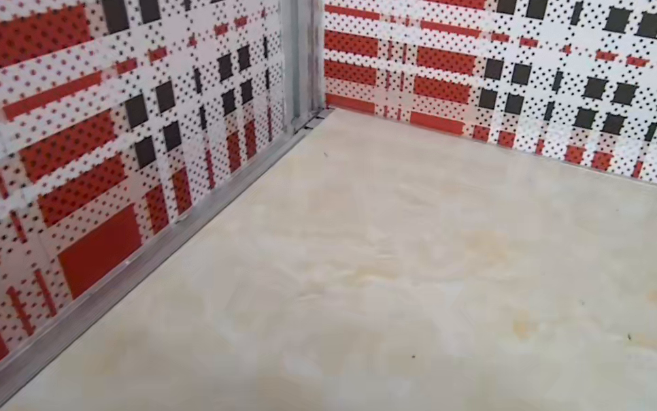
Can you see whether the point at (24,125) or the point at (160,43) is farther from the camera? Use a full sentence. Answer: Comparing the point at (160,43) and the point at (24,125), the more distant object is the point at (160,43).
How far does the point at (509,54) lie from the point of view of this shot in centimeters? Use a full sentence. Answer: The point at (509,54) is at a depth of 47.2 cm.
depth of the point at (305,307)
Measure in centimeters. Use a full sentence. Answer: From the look of it, the point at (305,307) is 31.1 cm from the camera.
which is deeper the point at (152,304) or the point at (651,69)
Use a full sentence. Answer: In terms of distance to the camera, between the point at (152,304) and the point at (651,69) the larger belongs to the point at (651,69).
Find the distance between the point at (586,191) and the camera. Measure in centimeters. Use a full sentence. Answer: The camera is separated from the point at (586,191) by 42.0 cm.
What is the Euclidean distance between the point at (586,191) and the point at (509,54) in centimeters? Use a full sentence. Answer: Between the point at (586,191) and the point at (509,54), the distance is 16.1 cm.
